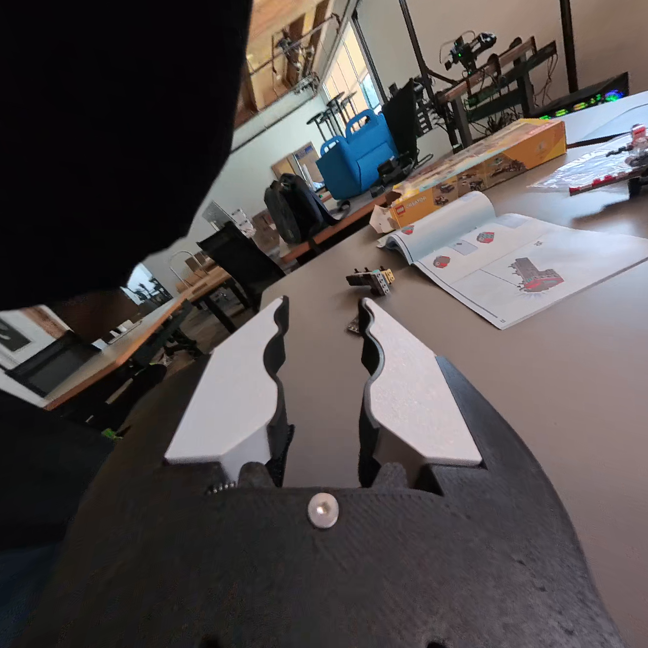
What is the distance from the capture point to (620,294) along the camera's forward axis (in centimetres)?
18.2

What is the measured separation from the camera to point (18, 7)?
71 mm

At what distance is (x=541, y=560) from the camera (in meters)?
0.048

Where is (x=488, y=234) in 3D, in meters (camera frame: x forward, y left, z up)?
(0.321, -0.195, 0.106)

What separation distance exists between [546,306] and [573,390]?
79 millimetres

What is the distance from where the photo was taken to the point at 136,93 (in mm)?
90

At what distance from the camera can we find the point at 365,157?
1367 mm

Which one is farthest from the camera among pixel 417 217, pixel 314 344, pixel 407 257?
pixel 417 217

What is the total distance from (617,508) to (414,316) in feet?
0.633

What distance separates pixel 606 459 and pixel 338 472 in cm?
13.9

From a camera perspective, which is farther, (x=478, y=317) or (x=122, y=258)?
(x=478, y=317)

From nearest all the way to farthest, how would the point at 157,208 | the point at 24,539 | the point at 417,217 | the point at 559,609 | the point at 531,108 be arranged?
the point at 559,609 → the point at 157,208 → the point at 24,539 → the point at 417,217 → the point at 531,108

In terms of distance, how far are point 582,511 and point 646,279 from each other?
16.6 cm

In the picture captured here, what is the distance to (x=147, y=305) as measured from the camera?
487.6 centimetres

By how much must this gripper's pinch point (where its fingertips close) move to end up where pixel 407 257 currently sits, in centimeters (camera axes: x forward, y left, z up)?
(22.3, -11.6, 7.8)

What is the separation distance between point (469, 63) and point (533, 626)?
322.7 centimetres

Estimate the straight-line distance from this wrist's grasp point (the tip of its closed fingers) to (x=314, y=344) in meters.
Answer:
0.197

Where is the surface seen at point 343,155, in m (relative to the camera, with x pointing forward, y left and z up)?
(1.353, -0.097, 0.841)

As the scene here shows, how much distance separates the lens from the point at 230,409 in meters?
0.074

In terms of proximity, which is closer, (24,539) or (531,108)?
(24,539)

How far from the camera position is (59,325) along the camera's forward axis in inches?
195.34

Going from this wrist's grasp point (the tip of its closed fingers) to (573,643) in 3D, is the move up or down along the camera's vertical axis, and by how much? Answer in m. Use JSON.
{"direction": "down", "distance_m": 0.059}

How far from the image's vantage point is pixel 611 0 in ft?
6.087

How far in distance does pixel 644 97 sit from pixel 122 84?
0.718 meters

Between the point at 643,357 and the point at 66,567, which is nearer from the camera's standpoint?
the point at 66,567

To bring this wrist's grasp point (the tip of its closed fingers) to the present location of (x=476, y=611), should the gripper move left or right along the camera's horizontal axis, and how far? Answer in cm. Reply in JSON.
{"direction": "right", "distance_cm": 2.4}

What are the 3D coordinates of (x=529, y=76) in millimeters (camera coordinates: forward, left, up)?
(2319, -1749, 2115)
